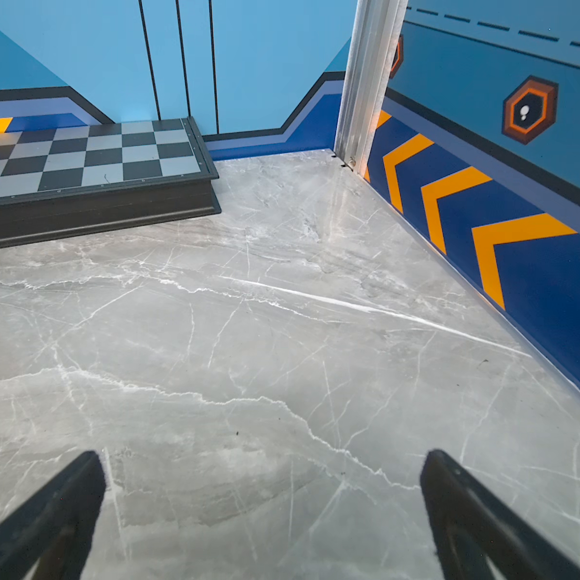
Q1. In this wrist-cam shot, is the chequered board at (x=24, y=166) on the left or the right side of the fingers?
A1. For the chequered board at (x=24, y=166), it's left.

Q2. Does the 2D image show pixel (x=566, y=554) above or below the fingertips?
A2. In the 2D image, pixel (x=566, y=554) is below the fingertips.

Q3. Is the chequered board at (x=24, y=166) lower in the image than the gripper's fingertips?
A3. No.

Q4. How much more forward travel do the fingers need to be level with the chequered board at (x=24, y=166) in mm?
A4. 268 mm.

